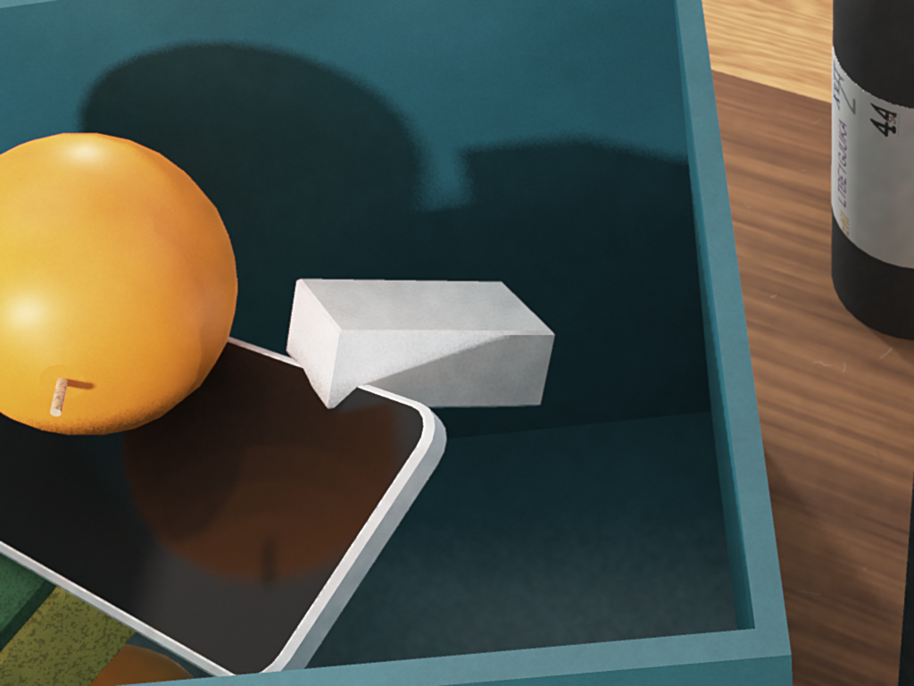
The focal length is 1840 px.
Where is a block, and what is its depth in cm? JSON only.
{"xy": [419, 341], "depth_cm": 43.4}
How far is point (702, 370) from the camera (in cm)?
59.6
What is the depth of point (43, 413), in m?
0.435
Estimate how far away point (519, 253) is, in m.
0.545
